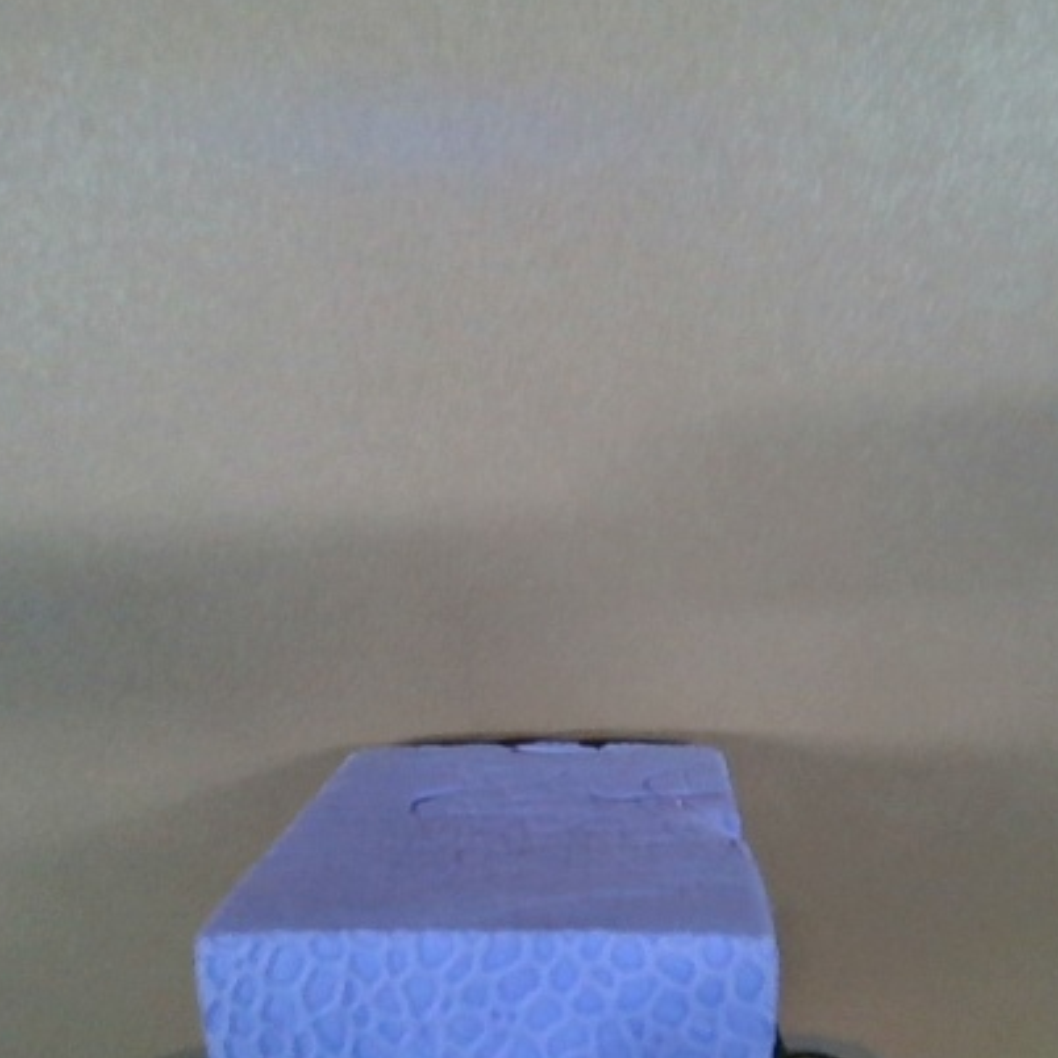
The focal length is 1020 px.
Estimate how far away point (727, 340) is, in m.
0.15
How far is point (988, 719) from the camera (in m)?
0.17
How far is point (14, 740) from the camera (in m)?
0.17
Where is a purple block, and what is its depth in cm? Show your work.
Pixel: (498, 927)
Edges: (200, 939), (770, 923)
Span in the image = √((770 - 200)² + (939 - 923)²) = 570 px
True span ≈ 5.7 cm
Depth = focal length × true span / span in the image = 1020 × 5.7 / 570 = 10.2 cm
